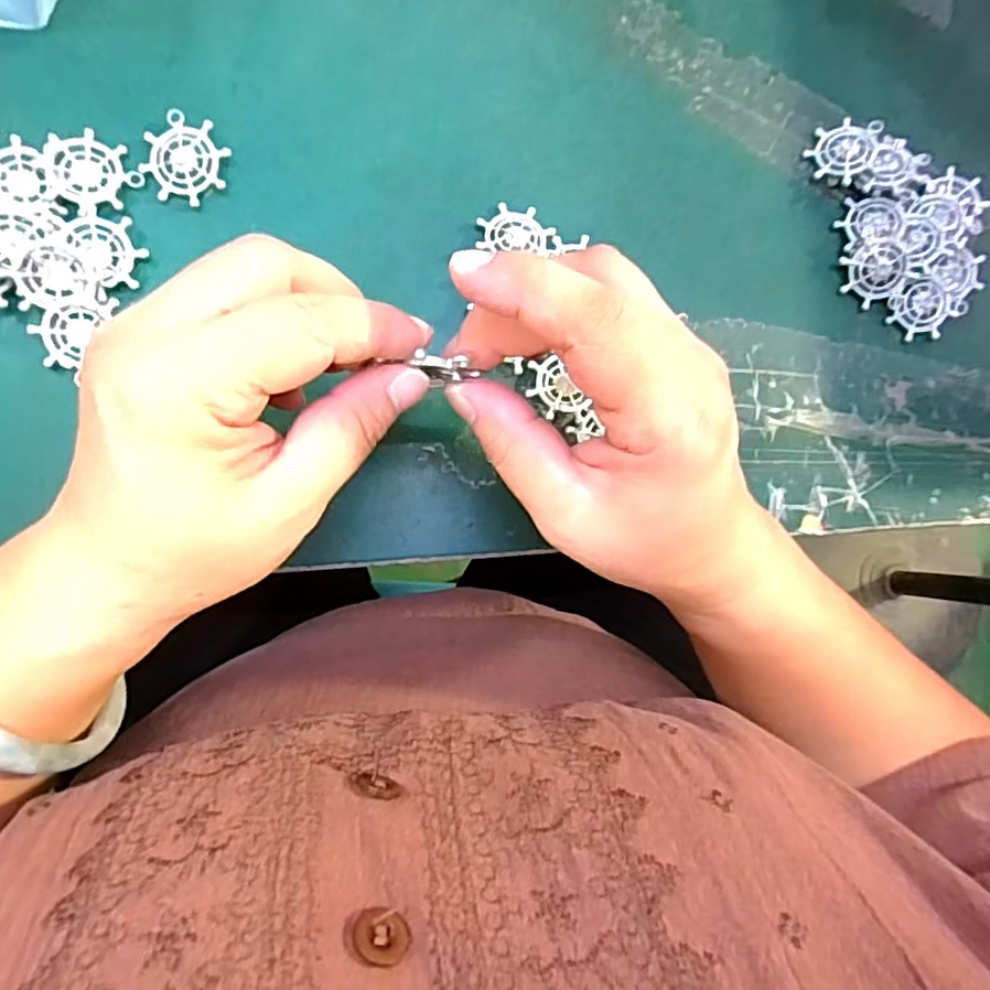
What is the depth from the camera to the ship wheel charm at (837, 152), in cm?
30.1
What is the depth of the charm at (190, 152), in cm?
26.3
